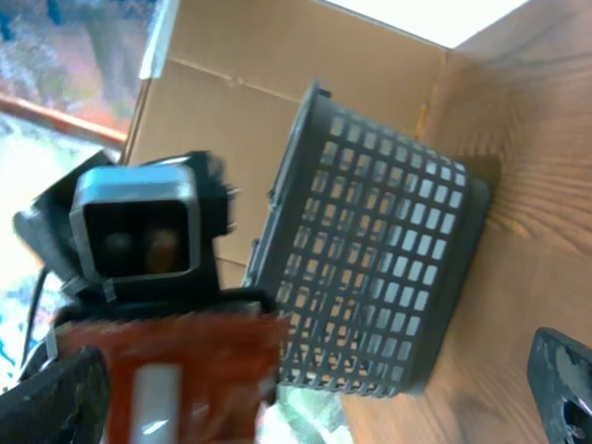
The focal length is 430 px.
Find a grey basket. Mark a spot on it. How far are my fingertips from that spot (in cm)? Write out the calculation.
Where the fingertips would meet: at (306, 374), depth ≈ 9.5 cm
Grey basket: at (361, 250), depth ≈ 54.0 cm
Ahead = object depth − fingertip depth = 54.0 − 9.5 = 44.5 cm
Right of the fingertips ≈ 6.9 cm
Down from the fingertips ≈ 0.8 cm
Distance = √(ahead² + right² + down²) = √(44.5² + 6.9² + 0.8²) = 45.0 cm
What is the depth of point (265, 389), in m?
0.102
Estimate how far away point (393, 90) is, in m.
0.936
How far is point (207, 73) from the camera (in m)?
0.913
